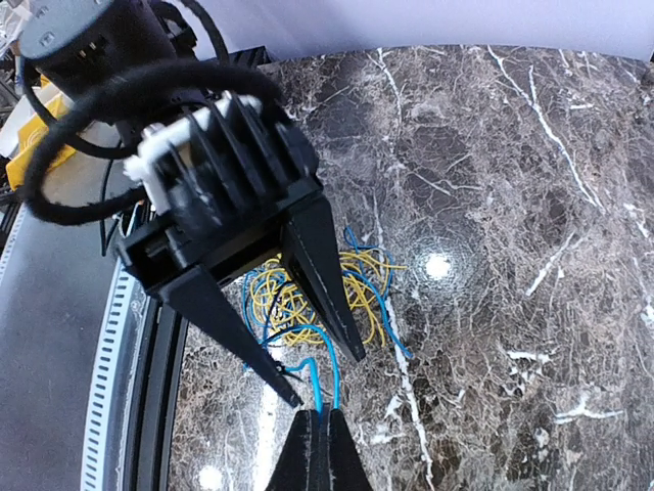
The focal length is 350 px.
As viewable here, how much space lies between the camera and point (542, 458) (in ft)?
0.674

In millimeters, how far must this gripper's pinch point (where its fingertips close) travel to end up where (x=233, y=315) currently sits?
63

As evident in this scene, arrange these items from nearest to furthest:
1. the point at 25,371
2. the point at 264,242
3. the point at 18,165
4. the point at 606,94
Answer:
the point at 264,242
the point at 606,94
the point at 25,371
the point at 18,165

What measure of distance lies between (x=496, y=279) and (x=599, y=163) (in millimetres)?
200

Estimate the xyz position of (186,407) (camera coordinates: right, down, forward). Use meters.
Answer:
(-0.125, 0.154, 0.295)

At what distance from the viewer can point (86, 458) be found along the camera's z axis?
0.286 meters

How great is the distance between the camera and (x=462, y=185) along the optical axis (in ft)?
1.069

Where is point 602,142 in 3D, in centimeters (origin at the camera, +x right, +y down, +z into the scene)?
(33.4, -12.1, 30.4)

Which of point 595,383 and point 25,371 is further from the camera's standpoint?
point 25,371

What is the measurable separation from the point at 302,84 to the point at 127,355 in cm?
40.6

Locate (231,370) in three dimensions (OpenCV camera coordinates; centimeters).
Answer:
(-7.9, 11.4, 30.2)

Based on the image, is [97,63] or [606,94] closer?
[97,63]

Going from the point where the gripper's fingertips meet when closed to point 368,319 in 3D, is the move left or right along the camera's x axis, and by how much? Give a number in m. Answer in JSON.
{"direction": "right", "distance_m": 0.043}

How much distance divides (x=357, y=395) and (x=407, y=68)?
0.399 metres

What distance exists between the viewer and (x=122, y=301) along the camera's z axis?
36.1cm

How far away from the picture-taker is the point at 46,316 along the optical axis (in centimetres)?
38.6

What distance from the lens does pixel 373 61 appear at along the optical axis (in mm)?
438

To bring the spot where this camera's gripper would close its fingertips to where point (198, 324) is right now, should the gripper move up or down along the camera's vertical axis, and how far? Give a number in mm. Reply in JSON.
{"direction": "up", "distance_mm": 20}

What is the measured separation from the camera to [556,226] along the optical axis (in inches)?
11.14

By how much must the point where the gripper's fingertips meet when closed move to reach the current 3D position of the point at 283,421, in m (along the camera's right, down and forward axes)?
(-0.029, 0.097, 0.178)

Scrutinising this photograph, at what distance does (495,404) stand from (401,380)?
0.268ft

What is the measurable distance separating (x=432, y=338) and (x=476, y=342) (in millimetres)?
38

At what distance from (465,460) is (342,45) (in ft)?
1.839

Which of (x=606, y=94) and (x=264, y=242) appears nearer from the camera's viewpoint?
(x=264, y=242)

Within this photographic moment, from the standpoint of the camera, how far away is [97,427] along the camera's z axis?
301mm

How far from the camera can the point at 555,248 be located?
0.903 ft

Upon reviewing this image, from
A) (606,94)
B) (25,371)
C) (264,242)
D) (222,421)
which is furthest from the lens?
(25,371)
